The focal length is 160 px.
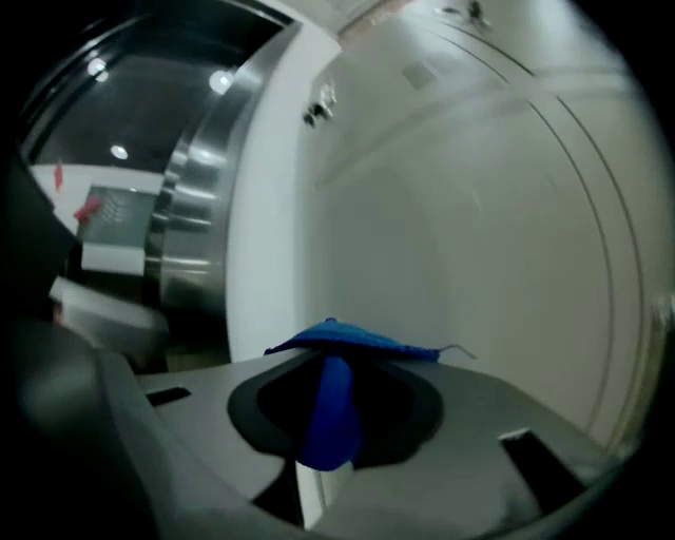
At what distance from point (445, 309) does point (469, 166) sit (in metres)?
0.100

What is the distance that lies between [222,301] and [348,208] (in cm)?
18.0

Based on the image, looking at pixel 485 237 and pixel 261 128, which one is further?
pixel 261 128

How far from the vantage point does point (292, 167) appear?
0.277 meters

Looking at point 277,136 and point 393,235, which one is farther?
point 277,136

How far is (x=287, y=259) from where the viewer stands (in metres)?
0.250

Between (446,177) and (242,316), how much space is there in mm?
259

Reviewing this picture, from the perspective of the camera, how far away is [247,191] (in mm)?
205

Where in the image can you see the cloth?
(335,391)

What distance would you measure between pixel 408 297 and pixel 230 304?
200mm

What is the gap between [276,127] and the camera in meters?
0.250

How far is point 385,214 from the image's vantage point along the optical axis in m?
0.129

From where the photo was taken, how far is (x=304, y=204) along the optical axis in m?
0.230

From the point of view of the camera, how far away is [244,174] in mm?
200

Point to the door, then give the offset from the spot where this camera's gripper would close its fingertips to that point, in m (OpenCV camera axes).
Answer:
(475,244), offset (0.091, -0.068, -0.027)

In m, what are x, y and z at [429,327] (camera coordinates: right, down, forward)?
(0.062, 0.040, 0.096)

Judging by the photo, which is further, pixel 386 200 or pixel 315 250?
pixel 315 250

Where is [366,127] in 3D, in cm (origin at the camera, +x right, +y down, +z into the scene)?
(3.3, -16.6, 14.9)

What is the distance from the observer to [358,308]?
142 mm
